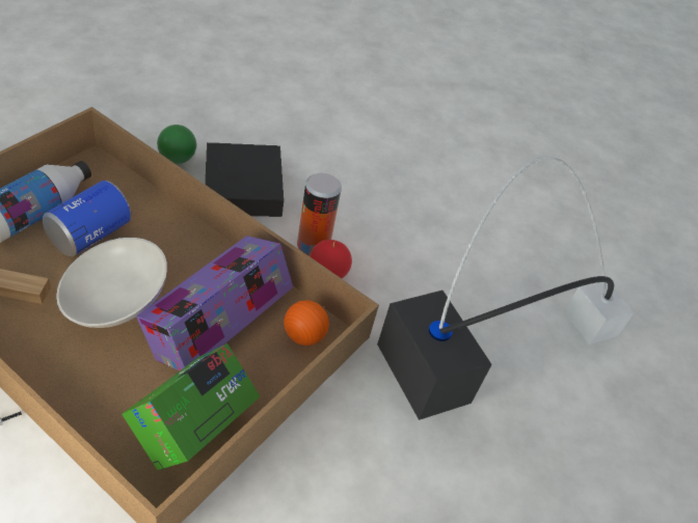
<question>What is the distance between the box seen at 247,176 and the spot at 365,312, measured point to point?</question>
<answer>Looks like 34.7cm.</answer>
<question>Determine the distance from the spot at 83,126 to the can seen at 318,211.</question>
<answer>Roughly 44.5cm in a straight line.</answer>
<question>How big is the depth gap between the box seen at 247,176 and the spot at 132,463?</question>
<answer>Just about 32.4cm.</answer>
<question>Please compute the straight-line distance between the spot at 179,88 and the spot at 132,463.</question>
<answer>That's roughly 78.2cm.</answer>
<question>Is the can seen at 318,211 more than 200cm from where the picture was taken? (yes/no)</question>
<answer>no</answer>
